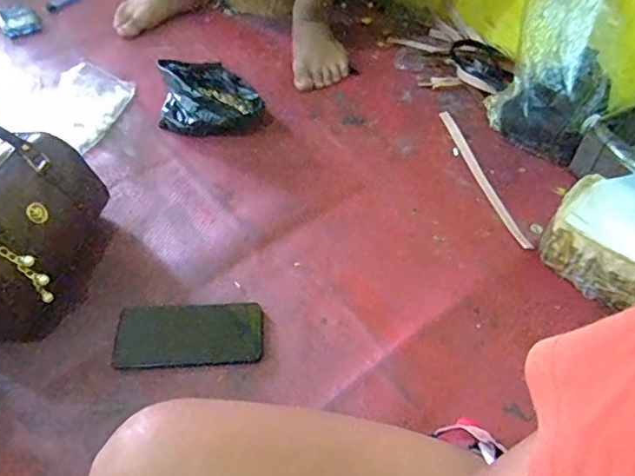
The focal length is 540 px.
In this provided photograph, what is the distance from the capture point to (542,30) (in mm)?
800

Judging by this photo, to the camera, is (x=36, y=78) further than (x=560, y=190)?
Yes

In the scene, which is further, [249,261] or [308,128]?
[308,128]

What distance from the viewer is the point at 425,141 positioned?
91.7 centimetres

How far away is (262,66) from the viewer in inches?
41.63

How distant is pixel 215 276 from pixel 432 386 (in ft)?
0.99

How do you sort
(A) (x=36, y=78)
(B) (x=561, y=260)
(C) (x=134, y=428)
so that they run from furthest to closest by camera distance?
(A) (x=36, y=78) > (B) (x=561, y=260) > (C) (x=134, y=428)

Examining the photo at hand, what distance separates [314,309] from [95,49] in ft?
2.45

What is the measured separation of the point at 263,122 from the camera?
0.91 m

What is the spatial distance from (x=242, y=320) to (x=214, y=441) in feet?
0.93

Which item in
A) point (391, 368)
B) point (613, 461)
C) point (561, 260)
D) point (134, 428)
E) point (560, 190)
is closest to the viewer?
point (613, 461)

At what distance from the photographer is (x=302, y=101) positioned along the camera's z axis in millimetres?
977

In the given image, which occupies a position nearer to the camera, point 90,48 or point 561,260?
point 561,260

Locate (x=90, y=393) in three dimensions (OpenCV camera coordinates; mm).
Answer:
(-252, 173, 612)

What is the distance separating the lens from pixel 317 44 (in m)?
1.02

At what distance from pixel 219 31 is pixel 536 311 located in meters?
0.83

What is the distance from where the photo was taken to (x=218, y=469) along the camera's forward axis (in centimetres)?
36.6

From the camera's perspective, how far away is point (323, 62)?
1.02 metres

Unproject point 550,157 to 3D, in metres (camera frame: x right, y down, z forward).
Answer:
(0.388, -0.134, 0.901)

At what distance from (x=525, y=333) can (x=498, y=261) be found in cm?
11.7

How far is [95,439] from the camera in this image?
1.900 feet

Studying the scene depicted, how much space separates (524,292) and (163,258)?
0.48 meters

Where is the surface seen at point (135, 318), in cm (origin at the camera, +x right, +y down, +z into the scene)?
(-22.1, 9.8, 66.6)
